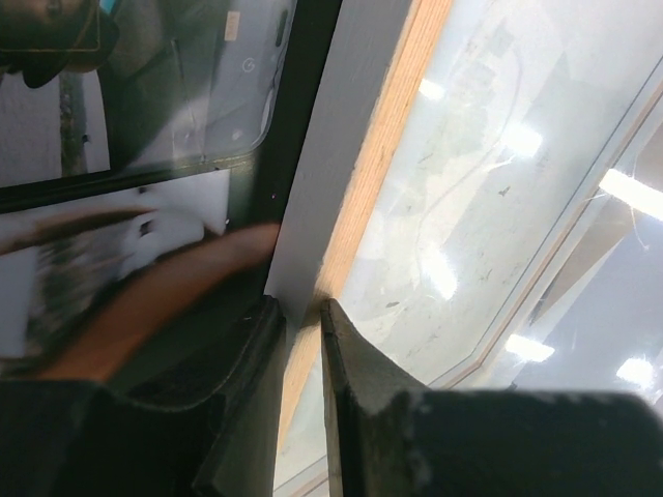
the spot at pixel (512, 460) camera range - 0.030 m
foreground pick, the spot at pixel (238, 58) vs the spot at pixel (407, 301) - the spot at pixel (238, 58)
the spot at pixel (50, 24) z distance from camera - 0.072 m
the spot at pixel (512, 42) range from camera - 0.174 m
